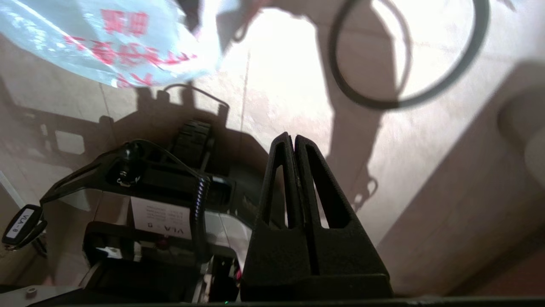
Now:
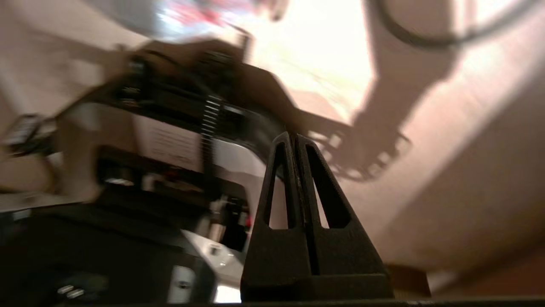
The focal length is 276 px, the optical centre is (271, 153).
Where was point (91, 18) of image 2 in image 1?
[77, 97]
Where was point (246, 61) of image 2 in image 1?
[224, 126]
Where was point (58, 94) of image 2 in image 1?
[40, 163]
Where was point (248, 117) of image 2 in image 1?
[234, 186]
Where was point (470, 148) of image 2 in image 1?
[430, 184]
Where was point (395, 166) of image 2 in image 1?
[366, 205]
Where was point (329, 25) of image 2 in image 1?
[296, 94]
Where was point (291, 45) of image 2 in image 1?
[264, 111]
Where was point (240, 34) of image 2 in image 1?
[216, 103]
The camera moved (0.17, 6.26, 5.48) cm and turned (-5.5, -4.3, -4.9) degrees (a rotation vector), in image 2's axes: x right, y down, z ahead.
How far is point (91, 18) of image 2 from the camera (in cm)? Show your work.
Match in image 1: (77, 97)
Lens distortion: small
Without the rotation = (77, 97) rotated by (5.5, 4.3, 4.9) degrees = (108, 57)
Disparity in y = 57 - 18 = 39 px
Pixels from centre = 57 - 153 = -96 px
Depth = (focal length × move down - pixels from centre × move ahead) / disparity = (276 × 6.26 - (-96) × 5.48) / 39 = (1727.76 - (-526.08)) / 39 = 2253.84 / 39 = 57.8 cm
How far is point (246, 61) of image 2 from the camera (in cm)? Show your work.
Match in image 1: (224, 126)
Lens distortion: small
Without the rotation = (224, 126) rotated by (5.5, 4.3, 4.9) degrees = (248, 96)
Disparity in y = 96 - 61 = 35 px
Pixels from centre = 96 - 153 = -57 px
Depth = (focal length × move down - pixels from centre × move ahead) / disparity = (276 × 6.26 - (-57) × 5.48) / 35 = (1727.76 - (-312.36)) / 35 = 2040.12 / 35 = 58.3 cm
